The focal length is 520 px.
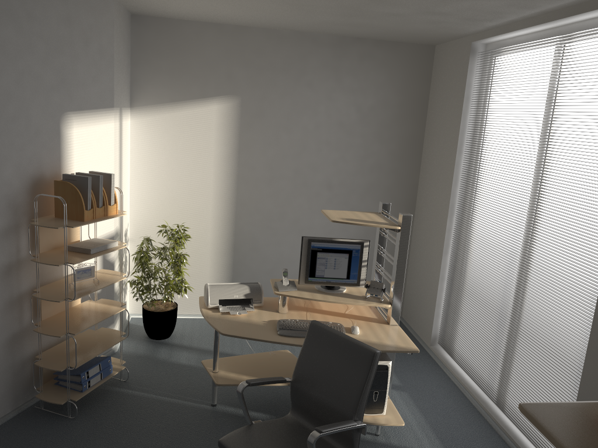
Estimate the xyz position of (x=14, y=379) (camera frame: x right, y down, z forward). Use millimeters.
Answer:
(-1976, 1080, 3595)

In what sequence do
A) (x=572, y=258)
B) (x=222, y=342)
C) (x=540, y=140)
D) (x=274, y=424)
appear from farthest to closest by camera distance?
(x=222, y=342), (x=540, y=140), (x=572, y=258), (x=274, y=424)

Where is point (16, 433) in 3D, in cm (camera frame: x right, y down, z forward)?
(-186, 139, 342)

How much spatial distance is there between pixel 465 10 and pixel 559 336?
7.52 ft

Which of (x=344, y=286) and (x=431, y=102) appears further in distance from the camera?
(x=431, y=102)

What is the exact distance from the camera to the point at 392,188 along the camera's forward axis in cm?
556

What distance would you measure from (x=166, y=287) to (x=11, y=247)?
161cm

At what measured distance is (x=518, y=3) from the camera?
330cm

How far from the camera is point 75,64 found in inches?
147

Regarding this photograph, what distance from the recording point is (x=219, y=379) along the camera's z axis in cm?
375

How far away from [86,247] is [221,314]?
42.2 inches

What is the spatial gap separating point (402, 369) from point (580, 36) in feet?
9.90

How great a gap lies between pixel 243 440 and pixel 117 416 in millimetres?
1468

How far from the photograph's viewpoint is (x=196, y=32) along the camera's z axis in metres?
4.92

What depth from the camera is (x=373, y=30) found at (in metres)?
4.70

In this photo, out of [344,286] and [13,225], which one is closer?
[13,225]

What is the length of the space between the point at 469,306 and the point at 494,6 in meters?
2.44

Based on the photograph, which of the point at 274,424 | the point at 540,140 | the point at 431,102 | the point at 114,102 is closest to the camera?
the point at 274,424

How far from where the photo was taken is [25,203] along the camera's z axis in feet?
11.4

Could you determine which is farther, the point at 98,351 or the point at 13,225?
the point at 98,351

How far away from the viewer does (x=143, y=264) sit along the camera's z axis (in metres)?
4.72

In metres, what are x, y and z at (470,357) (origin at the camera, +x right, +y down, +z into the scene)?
(1.48, 1.15, 4.45)

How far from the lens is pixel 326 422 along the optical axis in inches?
110
